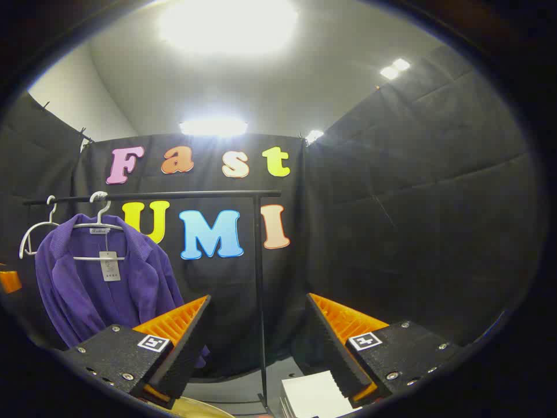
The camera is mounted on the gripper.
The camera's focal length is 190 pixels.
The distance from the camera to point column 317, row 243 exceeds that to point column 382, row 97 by 44 centimeters.
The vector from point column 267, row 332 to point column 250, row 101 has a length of 287 centimeters.
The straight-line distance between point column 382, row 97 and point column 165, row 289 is 118 centimeters.
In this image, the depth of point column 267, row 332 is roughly 93 centimeters.
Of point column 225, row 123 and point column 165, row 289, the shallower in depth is point column 165, row 289.
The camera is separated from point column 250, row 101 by 216 centimeters.
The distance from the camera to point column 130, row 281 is 32 centimeters.
